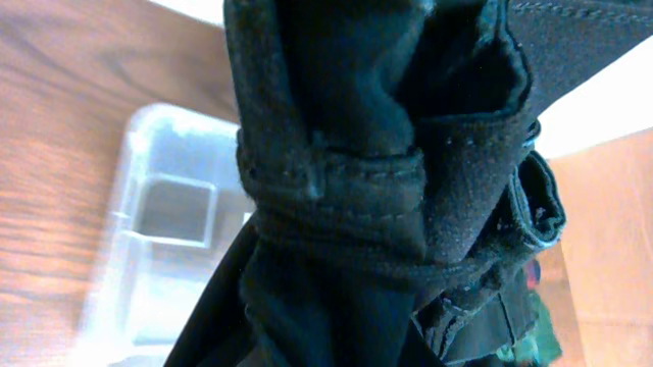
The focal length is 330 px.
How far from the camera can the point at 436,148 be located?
0.223ft

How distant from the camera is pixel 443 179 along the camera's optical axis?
7.0 cm

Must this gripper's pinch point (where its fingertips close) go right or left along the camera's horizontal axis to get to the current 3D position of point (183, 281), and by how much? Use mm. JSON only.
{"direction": "left", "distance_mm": 152}

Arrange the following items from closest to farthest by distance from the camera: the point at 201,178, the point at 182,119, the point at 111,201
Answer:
the point at 182,119 → the point at 111,201 → the point at 201,178

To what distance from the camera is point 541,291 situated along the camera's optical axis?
73.5 centimetres

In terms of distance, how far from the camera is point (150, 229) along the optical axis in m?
0.34

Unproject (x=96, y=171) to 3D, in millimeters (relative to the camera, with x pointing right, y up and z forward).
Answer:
(-234, 12, 330)

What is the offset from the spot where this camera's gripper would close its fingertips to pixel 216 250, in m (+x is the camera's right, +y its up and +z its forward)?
(-0.124, -0.040, 0.274)

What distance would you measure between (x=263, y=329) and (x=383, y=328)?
23 millimetres

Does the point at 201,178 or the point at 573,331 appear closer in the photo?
the point at 201,178

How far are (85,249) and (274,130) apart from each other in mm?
338

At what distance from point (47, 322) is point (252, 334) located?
1.077 ft

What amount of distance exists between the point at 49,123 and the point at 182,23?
197 mm

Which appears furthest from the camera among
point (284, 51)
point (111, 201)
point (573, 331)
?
point (573, 331)

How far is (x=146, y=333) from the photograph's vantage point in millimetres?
319

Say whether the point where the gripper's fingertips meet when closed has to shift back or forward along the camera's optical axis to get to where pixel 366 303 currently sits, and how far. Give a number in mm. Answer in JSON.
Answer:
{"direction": "back", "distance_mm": 29}

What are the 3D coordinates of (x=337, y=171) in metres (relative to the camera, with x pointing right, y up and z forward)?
(0.002, 0.002, 0.064)

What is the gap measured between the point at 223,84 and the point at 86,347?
0.32m

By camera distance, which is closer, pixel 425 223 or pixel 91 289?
pixel 425 223

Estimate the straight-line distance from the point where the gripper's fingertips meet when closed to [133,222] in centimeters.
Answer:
30.8

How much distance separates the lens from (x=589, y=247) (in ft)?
2.65

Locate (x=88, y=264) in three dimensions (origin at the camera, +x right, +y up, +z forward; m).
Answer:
(-0.226, -0.076, 0.308)

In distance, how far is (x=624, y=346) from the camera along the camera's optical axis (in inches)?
29.50

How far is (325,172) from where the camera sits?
0.211 feet

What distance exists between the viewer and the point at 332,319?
0.07m

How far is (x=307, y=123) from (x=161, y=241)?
0.33 metres

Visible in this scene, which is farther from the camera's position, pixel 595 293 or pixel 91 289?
pixel 595 293
